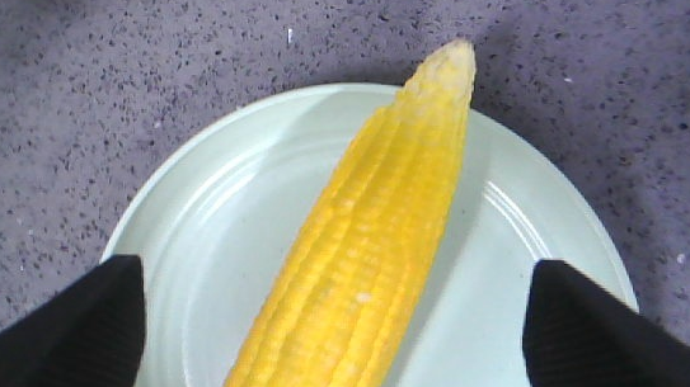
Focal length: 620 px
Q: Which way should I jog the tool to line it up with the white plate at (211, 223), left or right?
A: Confirmed: left.
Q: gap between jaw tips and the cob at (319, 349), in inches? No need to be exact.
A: roughly 3in
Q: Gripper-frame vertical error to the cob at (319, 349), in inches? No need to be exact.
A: Move 2in down.
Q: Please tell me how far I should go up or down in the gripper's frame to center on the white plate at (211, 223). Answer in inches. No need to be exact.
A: Move the gripper 2in down.
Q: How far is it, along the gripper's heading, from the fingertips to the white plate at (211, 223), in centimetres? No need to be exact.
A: That'd be 12cm.
